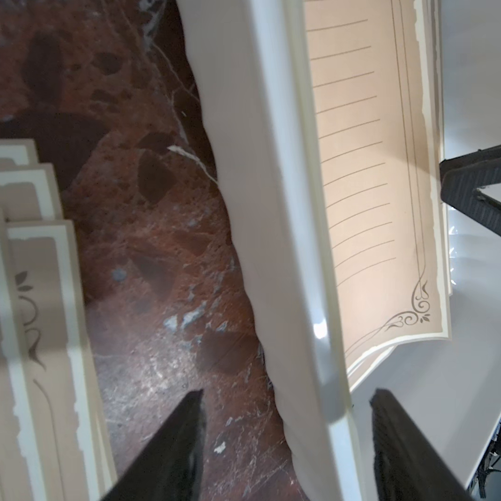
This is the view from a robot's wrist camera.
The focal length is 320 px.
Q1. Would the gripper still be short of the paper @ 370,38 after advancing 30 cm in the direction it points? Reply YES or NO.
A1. NO.

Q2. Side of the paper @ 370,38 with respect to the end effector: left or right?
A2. right

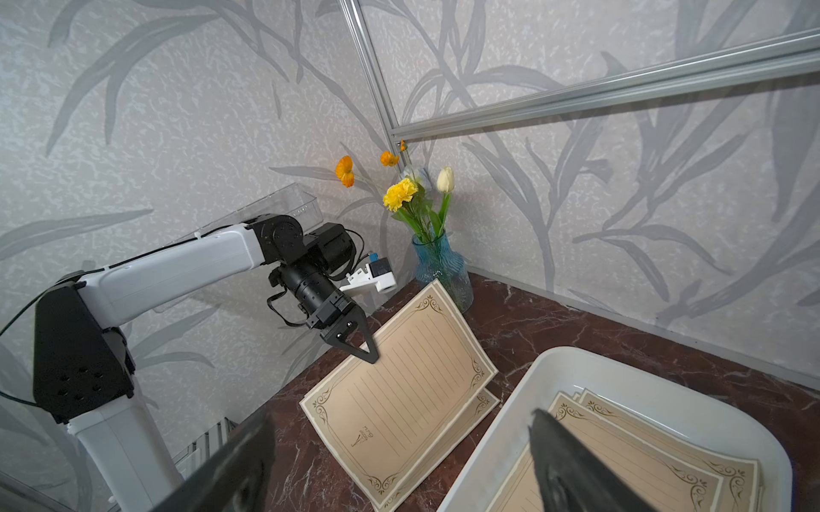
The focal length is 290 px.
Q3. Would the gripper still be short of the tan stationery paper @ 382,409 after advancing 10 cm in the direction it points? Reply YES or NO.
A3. YES.

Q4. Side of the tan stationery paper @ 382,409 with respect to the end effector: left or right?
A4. left

